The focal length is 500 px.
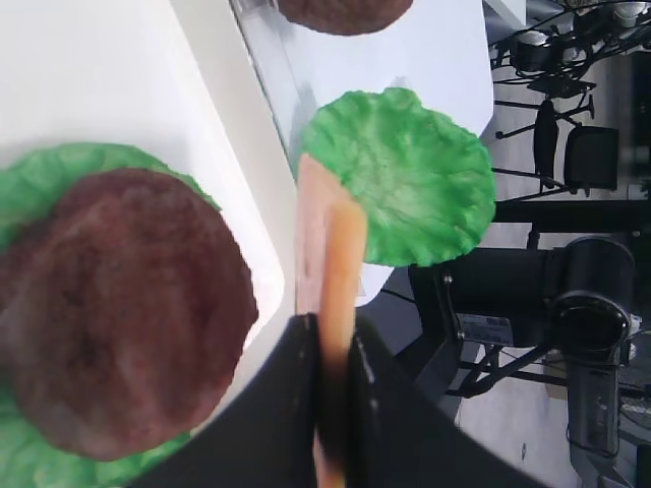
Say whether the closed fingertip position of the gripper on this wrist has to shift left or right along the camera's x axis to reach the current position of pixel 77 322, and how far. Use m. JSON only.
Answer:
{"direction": "left", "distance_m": 0.071}

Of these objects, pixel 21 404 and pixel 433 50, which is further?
pixel 433 50

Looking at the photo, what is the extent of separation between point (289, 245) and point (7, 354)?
156 millimetres

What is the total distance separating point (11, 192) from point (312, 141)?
0.555ft

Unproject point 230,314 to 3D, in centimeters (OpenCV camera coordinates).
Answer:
(-3.6, 3.4, 18.5)

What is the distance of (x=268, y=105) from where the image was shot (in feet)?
0.765

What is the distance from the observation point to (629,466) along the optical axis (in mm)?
513

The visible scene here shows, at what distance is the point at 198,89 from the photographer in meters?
0.229

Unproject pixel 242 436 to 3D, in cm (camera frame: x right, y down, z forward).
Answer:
(-1.2, 3.0, 7.0)

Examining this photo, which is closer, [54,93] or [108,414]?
[108,414]

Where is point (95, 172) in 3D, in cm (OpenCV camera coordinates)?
(-7.5, -1.6, 16.2)

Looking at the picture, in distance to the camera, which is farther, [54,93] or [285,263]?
[285,263]

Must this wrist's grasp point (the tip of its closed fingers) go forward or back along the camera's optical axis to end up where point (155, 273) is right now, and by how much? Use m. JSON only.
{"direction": "forward", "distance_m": 0.039}

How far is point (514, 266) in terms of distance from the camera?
45.2 centimetres

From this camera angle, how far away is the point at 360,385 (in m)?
0.086

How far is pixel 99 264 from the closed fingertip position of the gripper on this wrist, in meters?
0.073

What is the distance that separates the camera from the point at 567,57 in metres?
1.276

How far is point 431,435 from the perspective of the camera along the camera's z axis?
0.070 m

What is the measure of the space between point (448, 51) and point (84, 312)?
0.445 meters

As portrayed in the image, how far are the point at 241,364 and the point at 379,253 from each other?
0.380 ft

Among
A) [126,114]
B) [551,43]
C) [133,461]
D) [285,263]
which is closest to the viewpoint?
[133,461]

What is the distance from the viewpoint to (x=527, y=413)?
3812mm

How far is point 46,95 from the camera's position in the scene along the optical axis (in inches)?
6.88

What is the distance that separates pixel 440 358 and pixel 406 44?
295 mm

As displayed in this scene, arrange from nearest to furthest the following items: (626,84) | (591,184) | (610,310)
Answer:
1. (610,310)
2. (591,184)
3. (626,84)

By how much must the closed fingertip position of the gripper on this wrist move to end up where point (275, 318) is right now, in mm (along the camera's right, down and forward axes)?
(-30, 26, 155)
